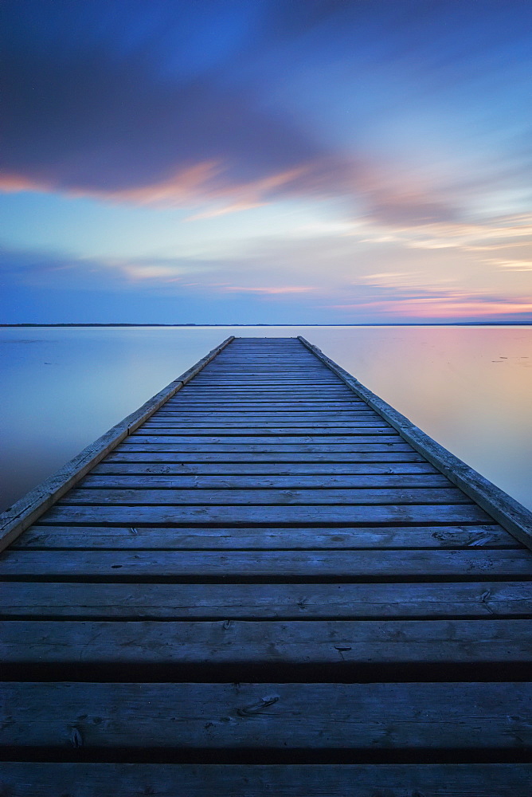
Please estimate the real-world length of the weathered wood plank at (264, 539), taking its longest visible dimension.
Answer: 135 cm
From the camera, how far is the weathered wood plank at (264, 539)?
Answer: 145 cm
